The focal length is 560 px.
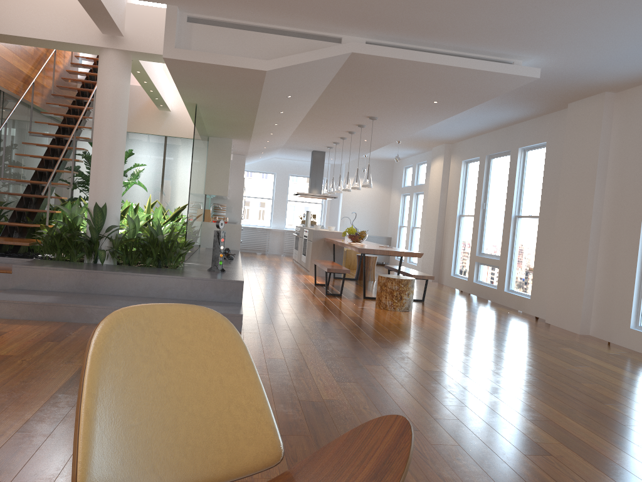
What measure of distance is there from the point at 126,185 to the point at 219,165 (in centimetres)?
155

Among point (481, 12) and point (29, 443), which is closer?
point (29, 443)

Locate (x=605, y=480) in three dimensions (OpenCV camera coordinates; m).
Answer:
(1.25, 1.05, 2.44)

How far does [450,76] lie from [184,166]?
5976mm

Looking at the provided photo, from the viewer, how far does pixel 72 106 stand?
26.2ft

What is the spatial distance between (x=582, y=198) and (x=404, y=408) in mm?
4342

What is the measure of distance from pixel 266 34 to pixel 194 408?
4.09 metres

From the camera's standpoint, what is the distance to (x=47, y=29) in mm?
5566

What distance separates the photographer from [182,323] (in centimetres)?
164

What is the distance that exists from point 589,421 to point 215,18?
13.8 ft

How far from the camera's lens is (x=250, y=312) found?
5765 mm

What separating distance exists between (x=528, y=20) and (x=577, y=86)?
2.09 metres

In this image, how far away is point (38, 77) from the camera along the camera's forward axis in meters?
7.81

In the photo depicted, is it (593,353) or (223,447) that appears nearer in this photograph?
(223,447)

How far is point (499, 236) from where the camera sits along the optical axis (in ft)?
28.6

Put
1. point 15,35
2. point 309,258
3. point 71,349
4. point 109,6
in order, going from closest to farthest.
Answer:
point 71,349, point 109,6, point 15,35, point 309,258

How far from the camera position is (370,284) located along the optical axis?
947cm

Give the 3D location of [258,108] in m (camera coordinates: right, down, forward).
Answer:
(-0.74, -1.57, 6.60)

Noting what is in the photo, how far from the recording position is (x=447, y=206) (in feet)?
35.3

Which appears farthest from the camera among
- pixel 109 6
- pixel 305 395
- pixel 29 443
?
pixel 109 6

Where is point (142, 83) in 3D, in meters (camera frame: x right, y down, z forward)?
(-2.51, -2.21, 7.82)

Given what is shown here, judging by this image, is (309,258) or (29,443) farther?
(309,258)

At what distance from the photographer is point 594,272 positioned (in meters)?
6.22
